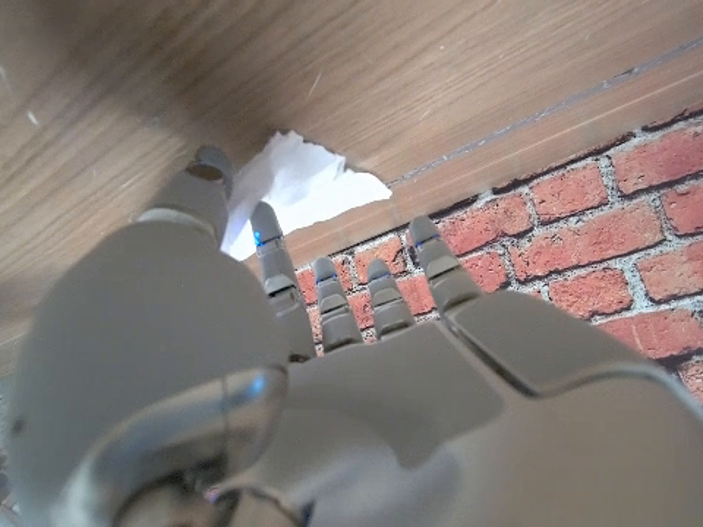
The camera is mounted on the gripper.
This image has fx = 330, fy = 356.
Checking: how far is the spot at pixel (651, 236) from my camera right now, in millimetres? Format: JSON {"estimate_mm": 503}
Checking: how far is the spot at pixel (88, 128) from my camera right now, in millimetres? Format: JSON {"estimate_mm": 101}
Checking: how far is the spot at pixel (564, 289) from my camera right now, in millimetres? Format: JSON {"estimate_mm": 522}
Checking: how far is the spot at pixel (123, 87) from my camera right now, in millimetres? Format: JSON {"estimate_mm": 93}
